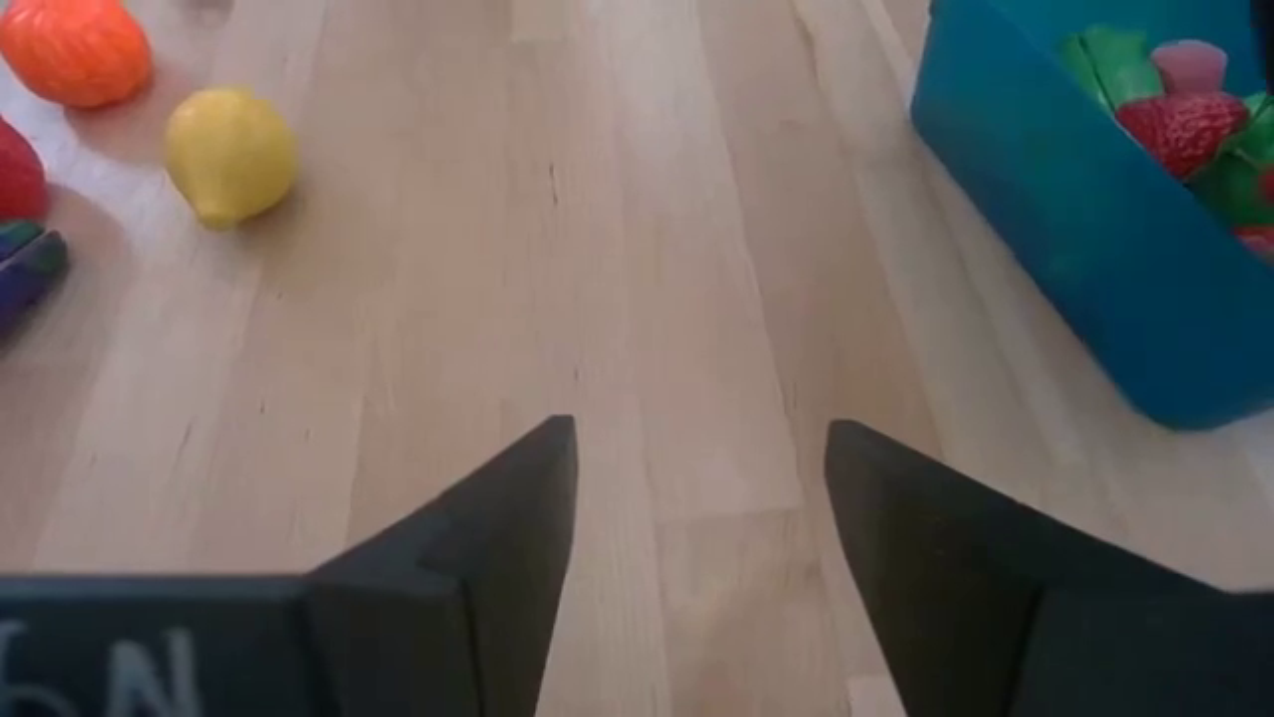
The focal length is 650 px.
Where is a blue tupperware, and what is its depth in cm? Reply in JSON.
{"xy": [1157, 285], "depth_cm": 19.2}
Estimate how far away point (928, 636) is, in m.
0.077
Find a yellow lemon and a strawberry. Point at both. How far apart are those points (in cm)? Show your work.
Yellow lemon: at (227, 142), depth ≈ 23.3 cm
Strawberry: at (1179, 126), depth ≈ 21.6 cm
Gap across the image ≈ 33.1 cm
Depth gap = 23.3 − 21.6 = 1.7 cm
Distance = √(gap across the image² + depth gap²) = √(33.1² + 1.7²) = 33.1 cm
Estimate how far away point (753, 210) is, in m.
0.260
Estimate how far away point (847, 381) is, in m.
0.222
